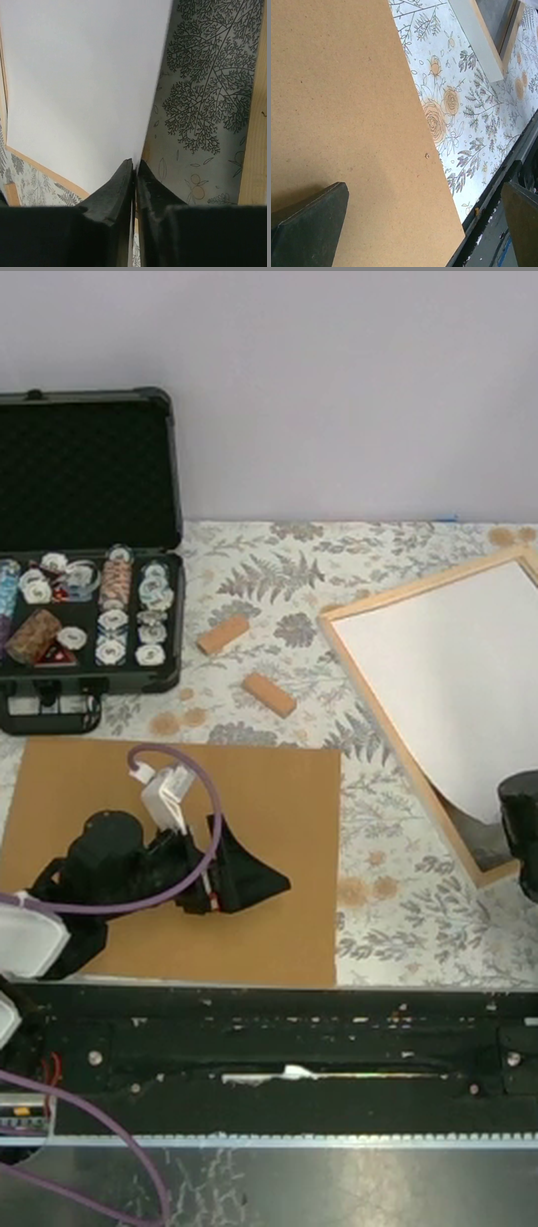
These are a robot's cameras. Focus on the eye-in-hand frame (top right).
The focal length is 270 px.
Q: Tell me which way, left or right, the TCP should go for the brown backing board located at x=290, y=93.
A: Should be left.
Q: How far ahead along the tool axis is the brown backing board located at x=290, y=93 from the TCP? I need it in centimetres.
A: 3.2 cm forward.
